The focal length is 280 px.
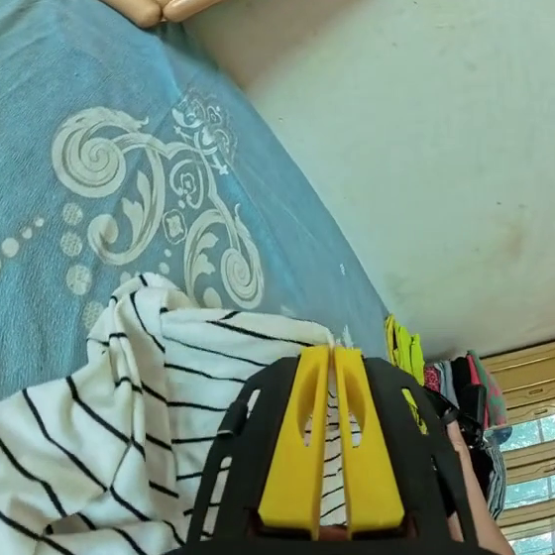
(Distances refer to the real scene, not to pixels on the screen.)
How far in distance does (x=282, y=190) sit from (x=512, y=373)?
8.881 ft

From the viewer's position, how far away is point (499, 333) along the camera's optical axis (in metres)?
1.76

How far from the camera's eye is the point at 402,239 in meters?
1.09

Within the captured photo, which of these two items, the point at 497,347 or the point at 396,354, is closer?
the point at 396,354

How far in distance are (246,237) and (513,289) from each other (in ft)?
5.41

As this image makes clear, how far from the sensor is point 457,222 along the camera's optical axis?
0.98 metres

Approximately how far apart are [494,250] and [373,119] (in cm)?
86.3

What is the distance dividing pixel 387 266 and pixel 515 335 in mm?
1697

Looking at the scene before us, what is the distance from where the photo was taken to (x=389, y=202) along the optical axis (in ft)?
3.12

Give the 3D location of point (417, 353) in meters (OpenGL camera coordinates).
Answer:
(0.733, -0.372, -1.303)

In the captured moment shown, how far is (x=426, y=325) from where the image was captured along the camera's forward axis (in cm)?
166.8

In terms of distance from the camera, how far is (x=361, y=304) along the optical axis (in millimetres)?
982

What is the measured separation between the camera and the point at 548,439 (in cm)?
139.6

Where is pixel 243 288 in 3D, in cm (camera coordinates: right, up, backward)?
(-5.1, -1.6, -42.4)

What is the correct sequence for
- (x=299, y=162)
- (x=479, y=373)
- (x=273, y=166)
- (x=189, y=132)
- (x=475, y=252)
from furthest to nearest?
(x=479, y=373)
(x=475, y=252)
(x=299, y=162)
(x=273, y=166)
(x=189, y=132)

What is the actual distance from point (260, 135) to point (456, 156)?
23.86 inches

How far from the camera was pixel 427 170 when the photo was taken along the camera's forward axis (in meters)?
0.83

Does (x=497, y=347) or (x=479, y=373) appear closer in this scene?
(x=479, y=373)

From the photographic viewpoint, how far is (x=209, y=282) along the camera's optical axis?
370 mm

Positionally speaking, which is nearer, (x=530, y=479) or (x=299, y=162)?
(x=299, y=162)

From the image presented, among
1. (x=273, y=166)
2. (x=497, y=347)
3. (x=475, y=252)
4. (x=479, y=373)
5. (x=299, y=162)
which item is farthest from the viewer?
(x=497, y=347)

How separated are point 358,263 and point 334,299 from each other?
1.370 feet

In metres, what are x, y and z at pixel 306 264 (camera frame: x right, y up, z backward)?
(0.067, 0.032, -0.658)
